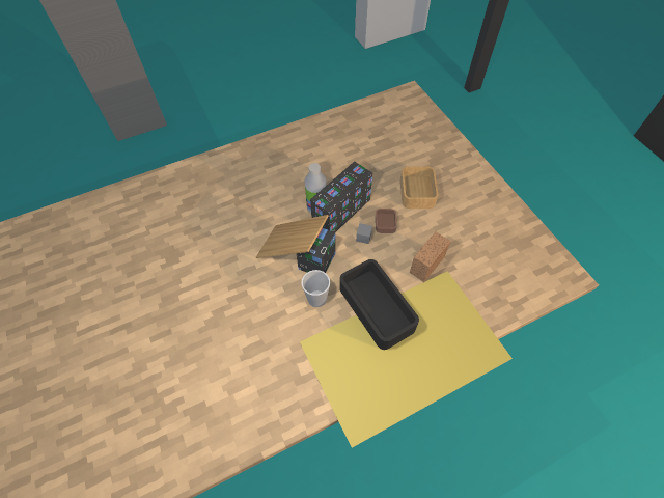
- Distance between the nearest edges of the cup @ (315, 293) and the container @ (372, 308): 3.2 centimetres
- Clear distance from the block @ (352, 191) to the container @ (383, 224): 4.5 centimetres
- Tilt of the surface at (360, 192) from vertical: 1°
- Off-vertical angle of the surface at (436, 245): 90°
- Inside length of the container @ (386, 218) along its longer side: 6.1 centimetres
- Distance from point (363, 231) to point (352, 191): 11.3 centimetres
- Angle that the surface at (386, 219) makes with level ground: 1°
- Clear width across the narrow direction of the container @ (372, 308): 9.0 centimetres
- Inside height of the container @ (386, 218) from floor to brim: 1.7 centimetres
